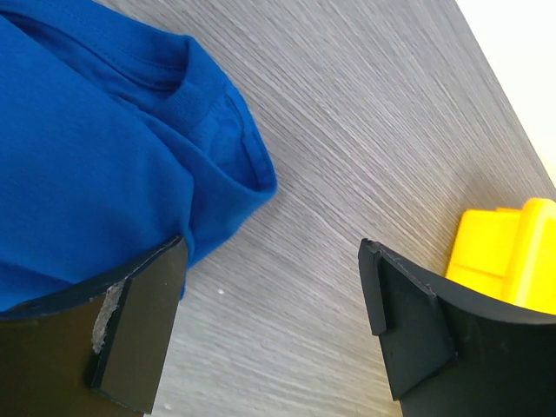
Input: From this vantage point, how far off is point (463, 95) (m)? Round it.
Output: Approx. 0.27m
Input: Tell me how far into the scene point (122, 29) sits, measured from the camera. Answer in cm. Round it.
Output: Approx. 14cm
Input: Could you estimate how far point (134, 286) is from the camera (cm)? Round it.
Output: Approx. 10cm
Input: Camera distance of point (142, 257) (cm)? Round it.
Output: Approx. 12cm
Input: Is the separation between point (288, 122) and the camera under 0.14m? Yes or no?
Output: No
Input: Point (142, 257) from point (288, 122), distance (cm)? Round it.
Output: Approx. 11cm
